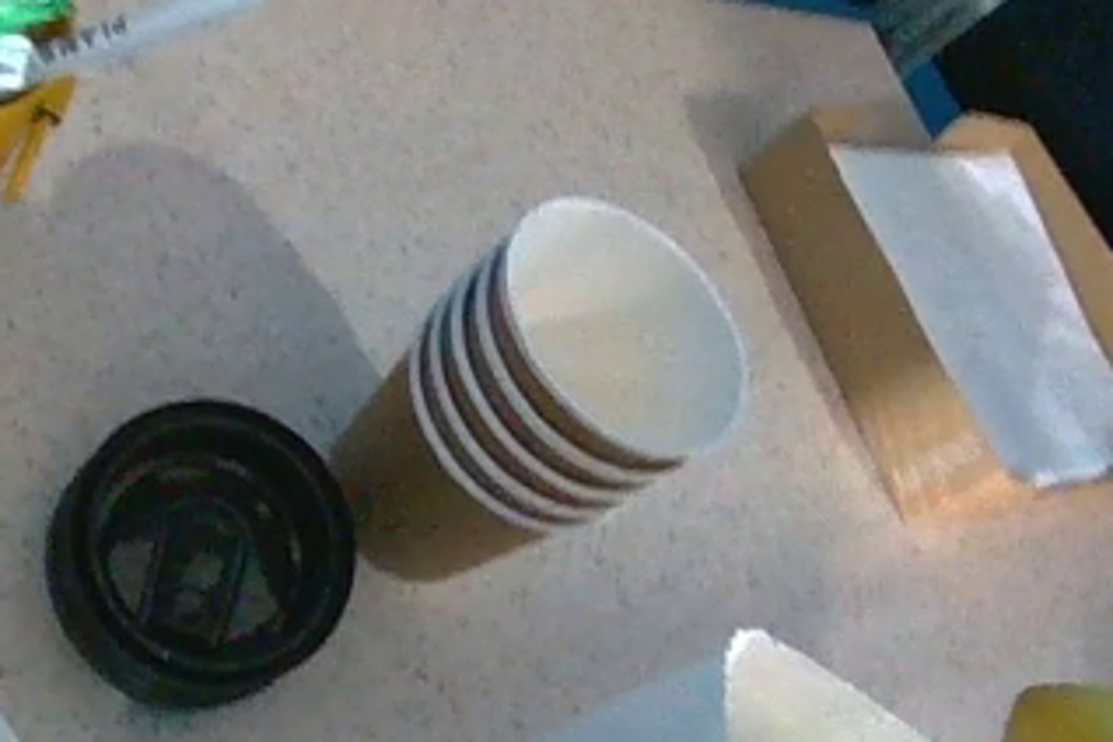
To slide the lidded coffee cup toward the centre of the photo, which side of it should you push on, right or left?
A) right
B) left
B)
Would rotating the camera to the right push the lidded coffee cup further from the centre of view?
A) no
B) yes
B)
